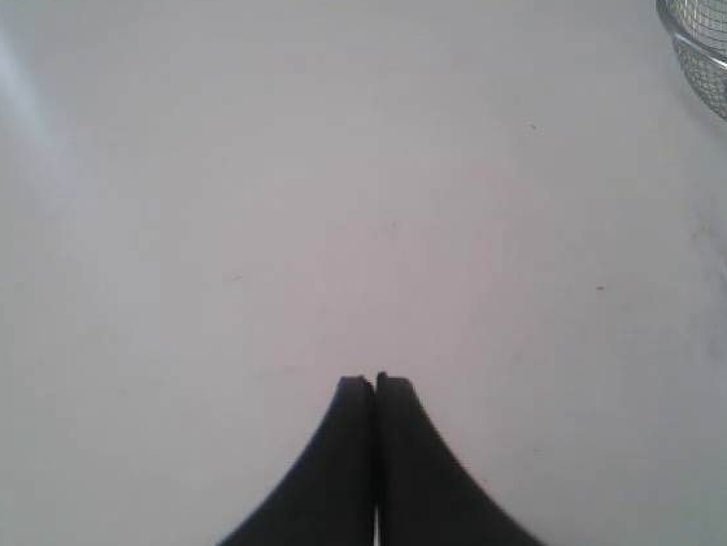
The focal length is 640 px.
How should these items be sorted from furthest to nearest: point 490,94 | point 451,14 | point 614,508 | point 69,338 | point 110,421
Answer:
point 451,14
point 490,94
point 69,338
point 110,421
point 614,508

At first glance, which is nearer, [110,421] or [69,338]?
[110,421]

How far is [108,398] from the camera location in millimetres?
277

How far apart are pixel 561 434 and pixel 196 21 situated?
473mm

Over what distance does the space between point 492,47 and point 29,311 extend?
350mm

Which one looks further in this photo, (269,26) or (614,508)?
(269,26)

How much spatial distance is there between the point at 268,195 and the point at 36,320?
135 mm

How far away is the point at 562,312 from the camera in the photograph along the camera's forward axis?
28.5 cm

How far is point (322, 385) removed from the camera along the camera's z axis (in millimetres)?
270

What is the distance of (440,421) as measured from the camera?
252 mm

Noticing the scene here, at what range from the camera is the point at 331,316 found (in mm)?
296

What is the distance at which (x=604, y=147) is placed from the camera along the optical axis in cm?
36.8

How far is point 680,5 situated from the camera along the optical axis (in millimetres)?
362

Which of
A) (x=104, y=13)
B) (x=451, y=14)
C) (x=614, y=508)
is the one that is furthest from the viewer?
(x=104, y=13)

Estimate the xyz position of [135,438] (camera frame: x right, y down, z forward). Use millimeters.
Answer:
(-92, 66, 262)

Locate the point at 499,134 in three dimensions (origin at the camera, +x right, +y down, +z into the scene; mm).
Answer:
(83, -84, 387)

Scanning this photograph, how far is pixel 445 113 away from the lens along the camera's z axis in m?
0.410

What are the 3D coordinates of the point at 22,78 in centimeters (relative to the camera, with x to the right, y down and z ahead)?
(-27.2, -15.5, 51.1)

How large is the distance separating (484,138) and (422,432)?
0.316 m

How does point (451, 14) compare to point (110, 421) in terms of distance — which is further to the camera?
point (451, 14)

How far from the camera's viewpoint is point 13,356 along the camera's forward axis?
29.9 cm

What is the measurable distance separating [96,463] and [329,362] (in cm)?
9.9

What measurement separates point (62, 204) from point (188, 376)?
0.167m
